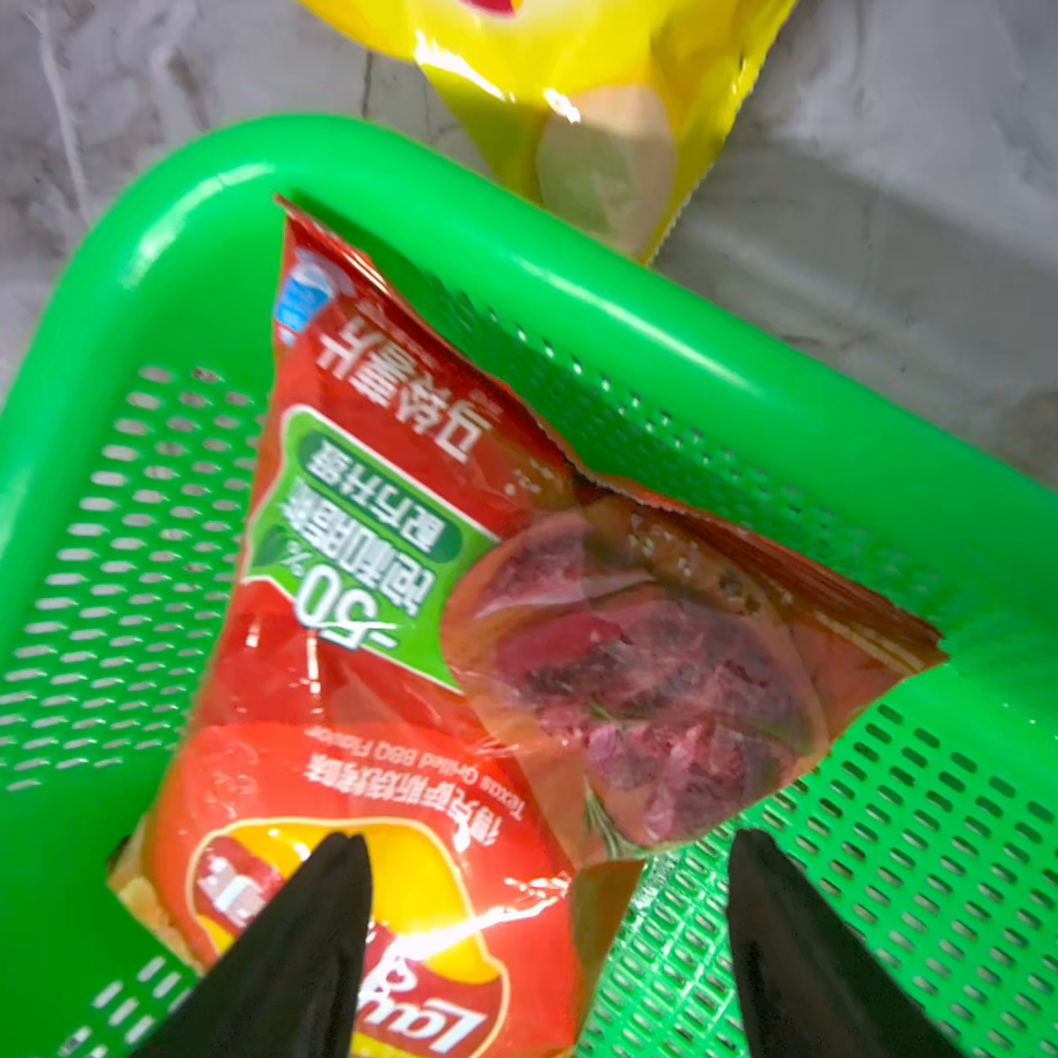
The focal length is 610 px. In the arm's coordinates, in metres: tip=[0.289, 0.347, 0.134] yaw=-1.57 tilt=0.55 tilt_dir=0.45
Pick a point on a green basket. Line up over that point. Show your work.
Green basket: at (727, 346)
Spot straight below the gripper: (593, 776)
Gap right in the image ≈ 0.026 m
Gap up in the image ≈ 0.078 m
Image right, in the arm's axes = (cos(yaw), sin(yaw)) = (cos(-1.57), sin(-1.57)) = (0.001, -1.000)
Image up, in the arm's axes = (-sin(yaw), cos(yaw)) = (1.000, 0.001)
Move = gap right · image right + gap up · image up = 0.026 · (0.001, -1.000) + 0.078 · (1.000, 0.001) = (0.078, -0.026) m
Target = tip + move = (0.289, 0.347) + (0.078, -0.026) = (0.367, 0.321) m
Distance to move = √(0.078² + (-0.026)²) = 0.082 m
Lined up already (within 0.02 m)? 0.082 ≥ 0.02, so no
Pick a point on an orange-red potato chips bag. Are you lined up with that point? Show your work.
Orange-red potato chips bag: at (405, 631)
Spot straight below the gripper: (593, 776)
Gap right in the image ≈ -0.039 m
Gap up in the image ≈ 0.027 m
Image right, in the arm's axes = (cos(yaw), sin(yaw)) = (cos(-1.57), sin(-1.57)) = (0.001, -1.000)
Image up, in the arm's axes = (-sin(yaw), cos(yaw)) = (1.000, 0.001)
Move = gap right · image right + gap up · image up = -0.039 · (0.001, -1.000) + 0.027 · (1.000, 0.001) = (0.027, 0.039) m
Target = tip + move = (0.289, 0.347) + (0.027, 0.039) = (0.316, 0.386) m
Distance to move = √(0.027² + 0.039²) = 0.047 m
Lined up (within 0.02 m)? 0.047 ≥ 0.02, so no
